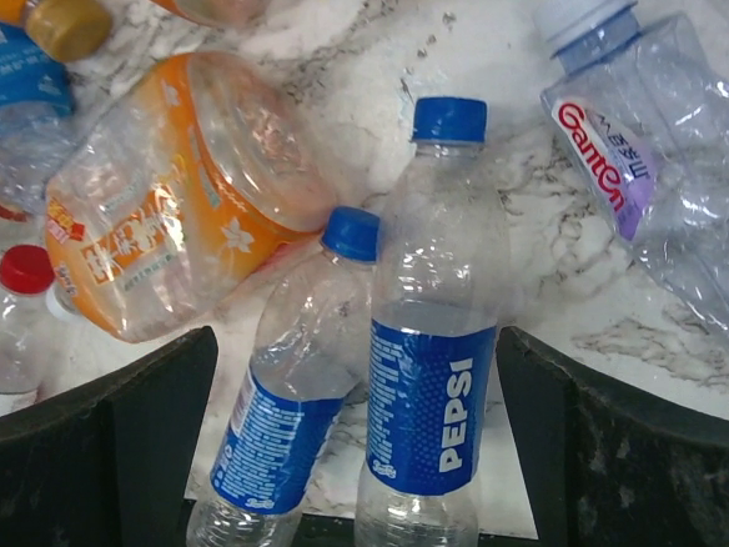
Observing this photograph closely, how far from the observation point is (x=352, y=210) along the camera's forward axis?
0.771 feet

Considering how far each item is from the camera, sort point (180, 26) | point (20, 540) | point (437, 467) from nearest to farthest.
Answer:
point (20, 540), point (437, 467), point (180, 26)

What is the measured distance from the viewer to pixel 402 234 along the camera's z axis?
0.669ft

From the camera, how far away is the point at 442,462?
0.685ft

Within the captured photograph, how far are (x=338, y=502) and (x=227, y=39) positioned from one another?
0.285 metres

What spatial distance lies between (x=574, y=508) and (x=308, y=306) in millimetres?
190

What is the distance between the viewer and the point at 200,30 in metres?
0.274

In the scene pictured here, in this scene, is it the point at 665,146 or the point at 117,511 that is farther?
the point at 665,146

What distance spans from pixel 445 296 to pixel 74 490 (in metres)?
0.147

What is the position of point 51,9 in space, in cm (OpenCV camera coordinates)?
(-16.8, -14.2, 26.4)

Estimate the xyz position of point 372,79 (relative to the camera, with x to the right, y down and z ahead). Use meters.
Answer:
(0.004, -0.096, 0.243)

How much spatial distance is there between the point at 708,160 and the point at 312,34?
0.626 feet

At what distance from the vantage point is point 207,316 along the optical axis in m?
0.320

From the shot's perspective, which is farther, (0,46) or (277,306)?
(0,46)

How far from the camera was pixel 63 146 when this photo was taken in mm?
296

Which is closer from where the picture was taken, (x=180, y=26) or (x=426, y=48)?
(x=426, y=48)

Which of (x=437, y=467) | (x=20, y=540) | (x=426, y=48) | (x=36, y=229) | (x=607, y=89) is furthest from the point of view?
(x=36, y=229)

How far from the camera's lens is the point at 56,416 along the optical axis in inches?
3.33

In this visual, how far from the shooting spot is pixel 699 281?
0.207m

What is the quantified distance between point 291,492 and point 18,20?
0.981 feet

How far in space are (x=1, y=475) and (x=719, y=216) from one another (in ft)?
0.793

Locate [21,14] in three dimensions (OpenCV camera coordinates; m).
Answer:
(-0.186, -0.140, 0.267)

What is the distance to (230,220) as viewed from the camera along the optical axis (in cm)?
20.4
